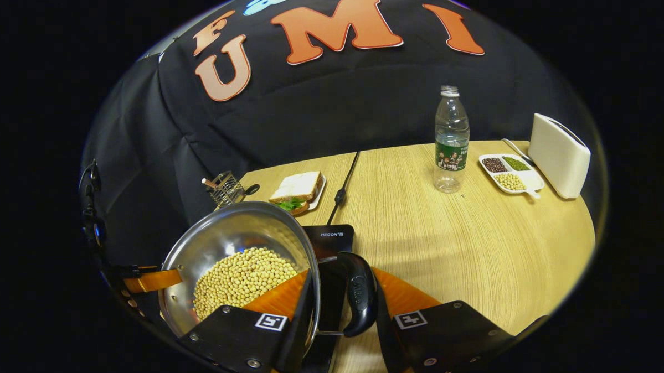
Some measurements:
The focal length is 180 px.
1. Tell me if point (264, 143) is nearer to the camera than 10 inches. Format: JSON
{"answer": false}
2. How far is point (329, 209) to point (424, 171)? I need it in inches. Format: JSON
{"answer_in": 10}
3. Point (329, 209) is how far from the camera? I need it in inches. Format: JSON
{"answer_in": 14}
